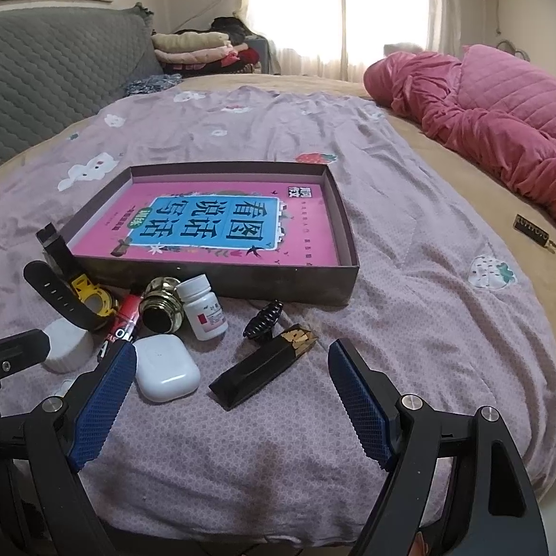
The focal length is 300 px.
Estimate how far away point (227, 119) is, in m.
0.67
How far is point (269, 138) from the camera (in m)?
0.55
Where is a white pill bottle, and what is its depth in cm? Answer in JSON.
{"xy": [204, 311], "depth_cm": 21.3}
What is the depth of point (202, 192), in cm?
39.4
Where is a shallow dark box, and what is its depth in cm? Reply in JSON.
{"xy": [239, 279], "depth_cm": 23.3}
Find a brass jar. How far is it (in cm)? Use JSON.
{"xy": [161, 304], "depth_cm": 21.6}
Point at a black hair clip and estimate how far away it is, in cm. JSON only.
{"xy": [263, 319], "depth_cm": 21.4}
